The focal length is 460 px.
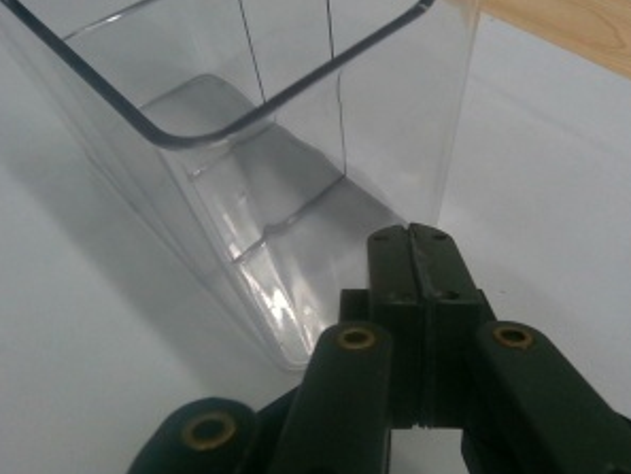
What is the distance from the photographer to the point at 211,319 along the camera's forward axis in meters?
0.136

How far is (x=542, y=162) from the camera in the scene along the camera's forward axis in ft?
0.509

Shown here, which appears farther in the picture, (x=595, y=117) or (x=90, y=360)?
(x=595, y=117)

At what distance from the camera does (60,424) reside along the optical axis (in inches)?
4.93

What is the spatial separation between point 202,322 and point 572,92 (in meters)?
0.161

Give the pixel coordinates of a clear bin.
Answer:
[234, 143]

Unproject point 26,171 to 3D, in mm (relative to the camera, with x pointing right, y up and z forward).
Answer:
(-104, 24, 179)

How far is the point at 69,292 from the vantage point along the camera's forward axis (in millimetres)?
147

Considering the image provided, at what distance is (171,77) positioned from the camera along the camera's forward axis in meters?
0.203

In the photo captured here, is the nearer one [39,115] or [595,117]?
[595,117]

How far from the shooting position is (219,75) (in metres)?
0.203

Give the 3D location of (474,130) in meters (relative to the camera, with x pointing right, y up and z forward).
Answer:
(0.060, 0.040, 0.167)

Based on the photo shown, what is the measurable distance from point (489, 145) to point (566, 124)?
32mm

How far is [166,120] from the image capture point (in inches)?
7.40

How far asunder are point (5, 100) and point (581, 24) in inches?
10.84

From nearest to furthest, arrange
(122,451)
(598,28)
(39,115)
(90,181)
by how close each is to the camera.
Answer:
(122,451) < (90,181) < (39,115) < (598,28)

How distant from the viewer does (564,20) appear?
0.770 ft

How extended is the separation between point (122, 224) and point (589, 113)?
0.568ft
